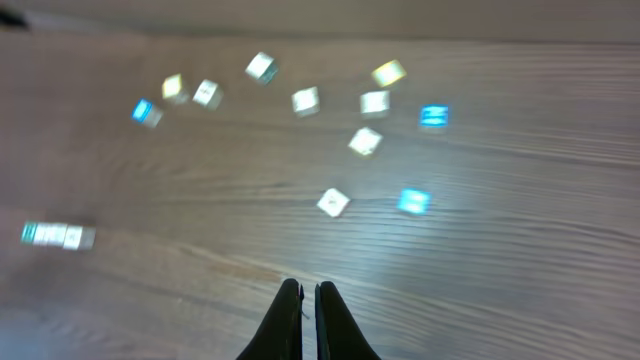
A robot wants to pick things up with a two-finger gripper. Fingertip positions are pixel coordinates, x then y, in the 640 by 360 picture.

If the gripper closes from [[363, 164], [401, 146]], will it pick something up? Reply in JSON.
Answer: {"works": false, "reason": "slips"}

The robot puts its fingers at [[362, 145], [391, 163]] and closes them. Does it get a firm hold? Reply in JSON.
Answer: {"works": false, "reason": "finger_hits_object"}

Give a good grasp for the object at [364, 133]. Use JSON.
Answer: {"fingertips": [[352, 137], [381, 155]]}

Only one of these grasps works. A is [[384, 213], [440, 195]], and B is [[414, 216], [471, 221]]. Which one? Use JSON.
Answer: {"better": "A", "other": "finger_hits_object"}

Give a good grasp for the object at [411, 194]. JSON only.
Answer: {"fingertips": [[393, 200], [430, 207]]}

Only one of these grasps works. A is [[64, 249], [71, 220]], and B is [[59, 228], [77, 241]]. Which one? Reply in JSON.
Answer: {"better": "A", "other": "too_narrow"}

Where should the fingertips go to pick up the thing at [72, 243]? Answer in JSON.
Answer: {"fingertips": [[61, 249], [67, 220]]}

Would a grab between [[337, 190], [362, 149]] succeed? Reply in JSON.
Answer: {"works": false, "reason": "finger_hits_object"}

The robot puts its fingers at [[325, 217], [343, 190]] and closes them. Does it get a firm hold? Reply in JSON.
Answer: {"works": true}

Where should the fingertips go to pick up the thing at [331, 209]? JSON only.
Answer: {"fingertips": [[322, 194], [350, 215]]}

